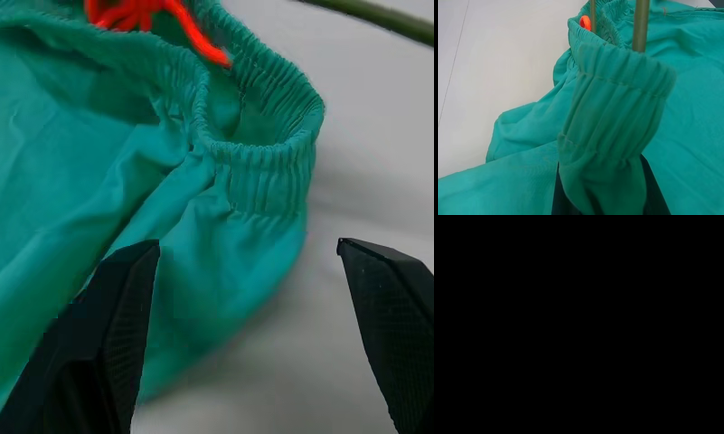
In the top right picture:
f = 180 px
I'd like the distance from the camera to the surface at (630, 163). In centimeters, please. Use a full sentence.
The camera is separated from the surface at (630, 163) by 6.1 centimetres.
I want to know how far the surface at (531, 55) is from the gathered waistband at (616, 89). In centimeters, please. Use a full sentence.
Measured in 3D, the distance from the surface at (531, 55) to the gathered waistband at (616, 89) is 21.0 centimetres.
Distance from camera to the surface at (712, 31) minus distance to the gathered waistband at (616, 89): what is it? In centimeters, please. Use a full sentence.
The surface at (712, 31) sits deeper in the scene than the gathered waistband at (616, 89), by 10.7 centimetres.
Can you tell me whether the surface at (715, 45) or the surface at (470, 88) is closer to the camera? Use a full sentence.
Between the surface at (715, 45) and the surface at (470, 88), the one closer to the camera is the surface at (715, 45).
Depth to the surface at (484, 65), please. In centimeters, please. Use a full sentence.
The distance from the camera to the surface at (484, 65) is 25.5 centimetres.
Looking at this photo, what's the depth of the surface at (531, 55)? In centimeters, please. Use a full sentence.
Along the camera's viewing axis, the surface at (531, 55) is 24.1 centimetres out.
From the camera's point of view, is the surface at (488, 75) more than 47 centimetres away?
No.
